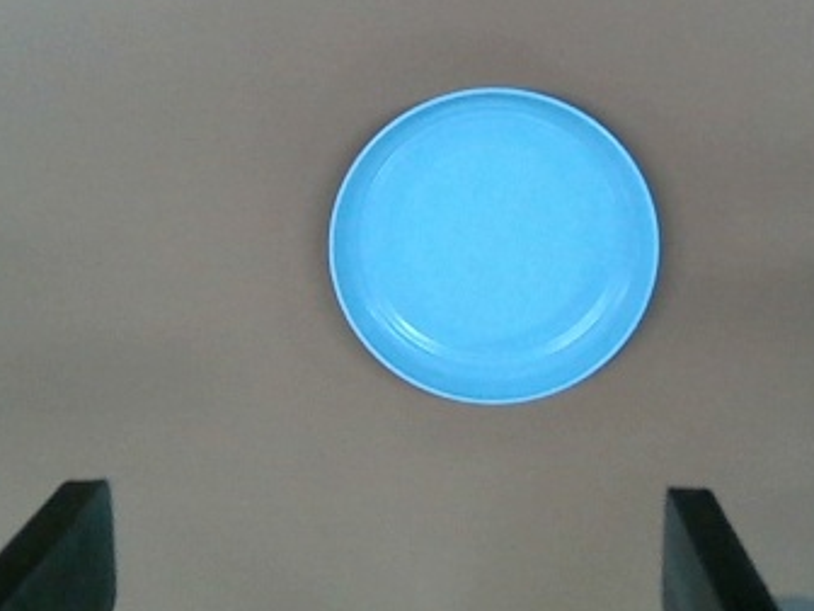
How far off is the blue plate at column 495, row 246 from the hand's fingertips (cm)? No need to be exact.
Approx. 41 cm
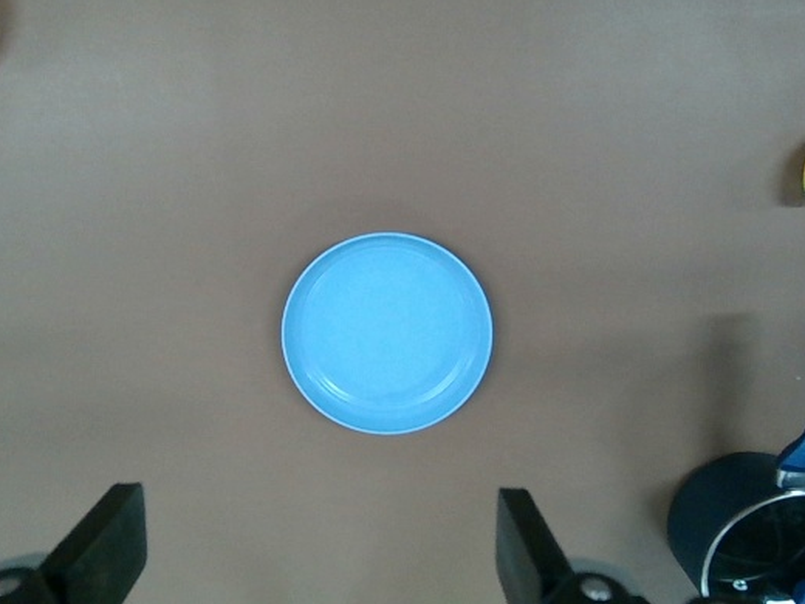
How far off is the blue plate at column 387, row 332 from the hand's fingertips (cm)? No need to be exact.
Approx. 41 cm
